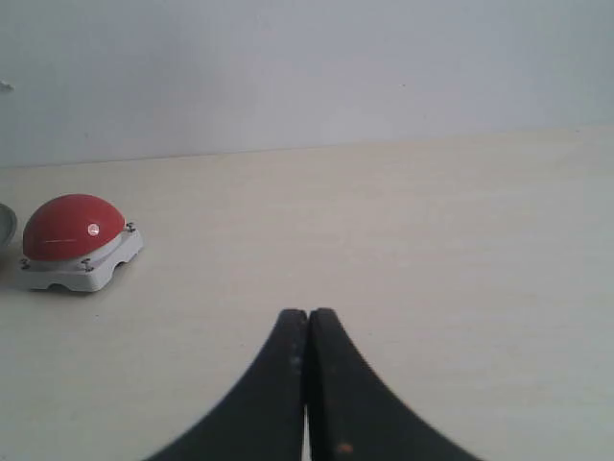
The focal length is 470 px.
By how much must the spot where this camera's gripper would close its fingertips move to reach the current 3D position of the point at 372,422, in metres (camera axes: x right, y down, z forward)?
(0.008, -0.003, -0.050)

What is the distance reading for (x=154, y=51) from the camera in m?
0.623

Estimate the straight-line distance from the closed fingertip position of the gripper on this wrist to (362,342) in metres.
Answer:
0.248

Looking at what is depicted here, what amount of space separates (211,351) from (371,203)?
25.2 centimetres

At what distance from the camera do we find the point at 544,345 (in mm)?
336

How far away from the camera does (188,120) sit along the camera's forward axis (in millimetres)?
676

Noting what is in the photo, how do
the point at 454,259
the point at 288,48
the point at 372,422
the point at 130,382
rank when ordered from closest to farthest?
the point at 372,422 → the point at 130,382 → the point at 454,259 → the point at 288,48

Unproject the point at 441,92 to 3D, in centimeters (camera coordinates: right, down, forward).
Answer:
(18.1, -15.8, 63.1)

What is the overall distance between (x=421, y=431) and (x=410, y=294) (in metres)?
0.337

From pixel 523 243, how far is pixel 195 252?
318mm

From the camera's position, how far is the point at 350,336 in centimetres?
36.1

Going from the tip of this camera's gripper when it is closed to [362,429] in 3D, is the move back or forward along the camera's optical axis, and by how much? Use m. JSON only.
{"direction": "back", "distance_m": 0.052}

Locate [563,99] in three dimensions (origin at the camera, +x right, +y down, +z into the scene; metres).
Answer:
(0.339, -0.148, 0.628)

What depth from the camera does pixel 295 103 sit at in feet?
2.141

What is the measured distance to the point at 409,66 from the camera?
0.615 meters

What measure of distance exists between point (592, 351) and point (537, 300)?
0.184ft

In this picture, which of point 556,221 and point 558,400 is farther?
point 556,221

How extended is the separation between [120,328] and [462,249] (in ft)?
1.020

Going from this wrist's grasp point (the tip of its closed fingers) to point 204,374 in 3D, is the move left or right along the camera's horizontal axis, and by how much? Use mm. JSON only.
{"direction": "left", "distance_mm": 75}

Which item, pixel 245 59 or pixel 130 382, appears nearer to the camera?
pixel 130 382

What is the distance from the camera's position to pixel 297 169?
0.628 m

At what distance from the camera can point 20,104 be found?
26.50 inches

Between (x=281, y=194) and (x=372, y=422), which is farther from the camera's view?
(x=281, y=194)

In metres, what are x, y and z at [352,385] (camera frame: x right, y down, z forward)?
(0.008, 0.030, 0.082)

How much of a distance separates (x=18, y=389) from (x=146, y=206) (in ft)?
0.880

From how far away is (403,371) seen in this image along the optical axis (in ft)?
1.082

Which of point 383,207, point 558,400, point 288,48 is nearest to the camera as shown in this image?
point 558,400
